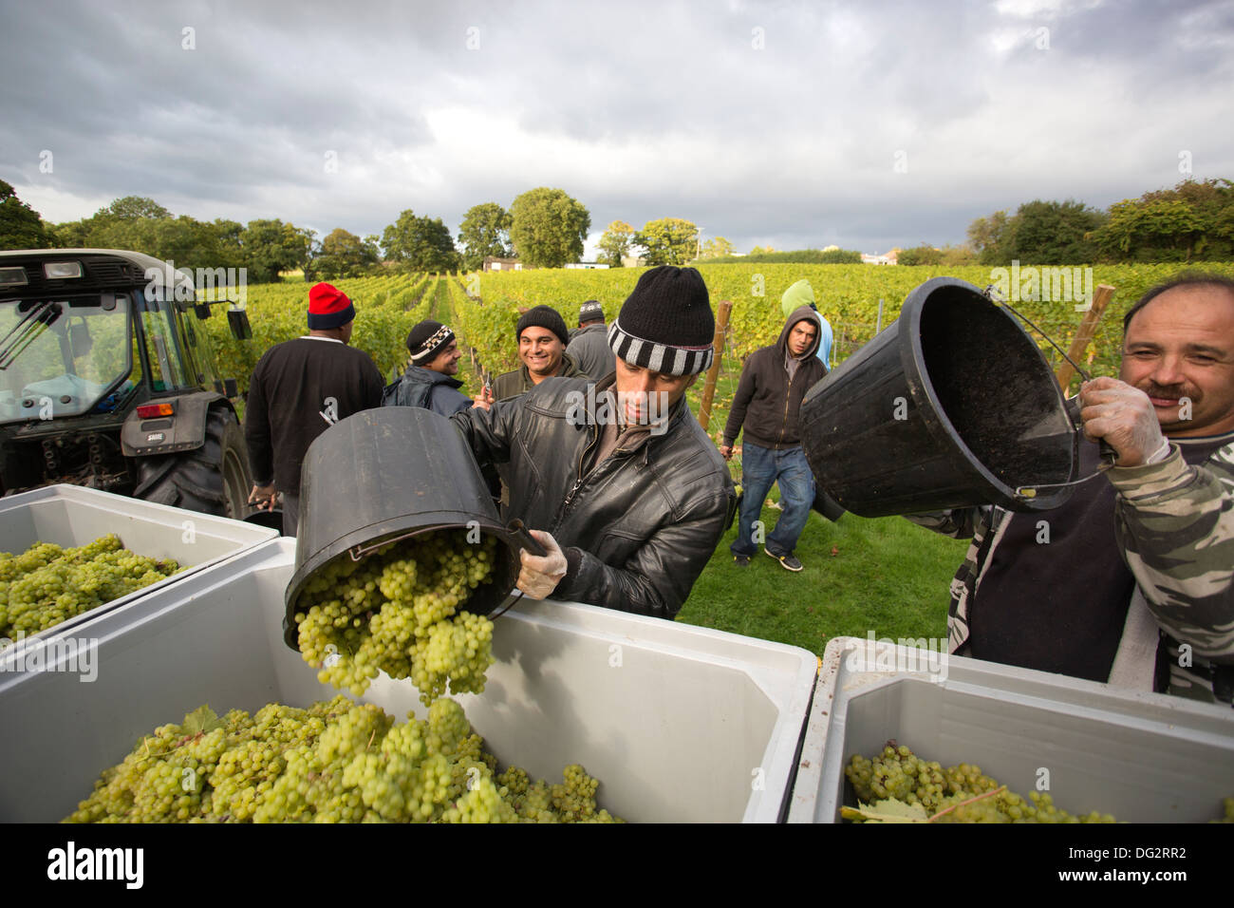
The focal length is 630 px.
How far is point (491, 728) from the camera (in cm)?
107.4
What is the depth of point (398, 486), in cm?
85.5
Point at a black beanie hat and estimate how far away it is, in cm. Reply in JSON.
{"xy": [666, 323], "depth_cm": 116.7}
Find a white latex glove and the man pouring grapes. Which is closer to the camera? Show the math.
White latex glove: pixel (1121, 419), depth ≈ 78.0 cm
Man pouring grapes: pixel (618, 461), depth ≈ 122.9 cm
Compare the depths: 78.0 < 122.9
Closer: white latex glove
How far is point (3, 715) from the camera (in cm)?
84.7
